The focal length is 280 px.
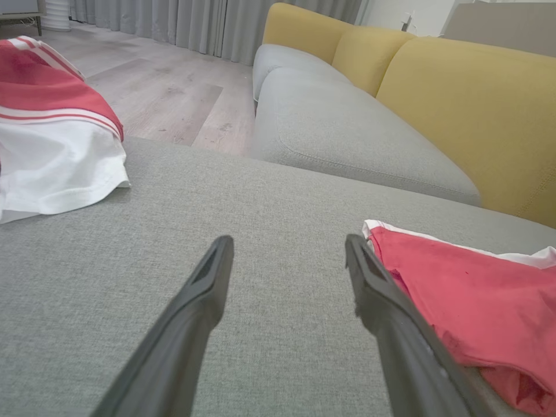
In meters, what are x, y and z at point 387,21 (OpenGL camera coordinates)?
(0.911, 1.552, -2.336)

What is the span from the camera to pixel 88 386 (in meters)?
0.139

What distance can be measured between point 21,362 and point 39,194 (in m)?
0.136

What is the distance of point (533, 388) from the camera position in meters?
0.175

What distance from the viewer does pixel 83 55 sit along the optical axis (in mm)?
2022

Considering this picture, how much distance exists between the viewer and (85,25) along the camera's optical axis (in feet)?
9.787

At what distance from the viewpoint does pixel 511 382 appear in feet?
0.586

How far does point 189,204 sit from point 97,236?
0.082 meters

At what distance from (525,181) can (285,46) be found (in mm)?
2463

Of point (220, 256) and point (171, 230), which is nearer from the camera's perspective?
point (220, 256)

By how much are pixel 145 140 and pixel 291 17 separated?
2.636 m

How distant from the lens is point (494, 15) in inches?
48.29

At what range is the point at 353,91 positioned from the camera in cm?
127.5

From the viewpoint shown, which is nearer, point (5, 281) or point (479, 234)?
point (5, 281)

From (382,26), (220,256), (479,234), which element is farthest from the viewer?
(382,26)

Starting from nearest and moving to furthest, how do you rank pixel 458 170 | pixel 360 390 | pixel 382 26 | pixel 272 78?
pixel 360 390, pixel 458 170, pixel 272 78, pixel 382 26

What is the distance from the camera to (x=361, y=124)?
30.06 inches

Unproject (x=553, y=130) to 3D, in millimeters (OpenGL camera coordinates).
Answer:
(623, 179, -600)

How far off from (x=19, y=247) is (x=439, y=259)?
34.3cm

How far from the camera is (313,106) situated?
824 millimetres

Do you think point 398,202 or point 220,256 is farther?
point 398,202

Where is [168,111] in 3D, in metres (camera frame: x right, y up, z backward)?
(-0.574, 0.511, -1.525)

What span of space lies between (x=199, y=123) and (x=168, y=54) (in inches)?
67.31
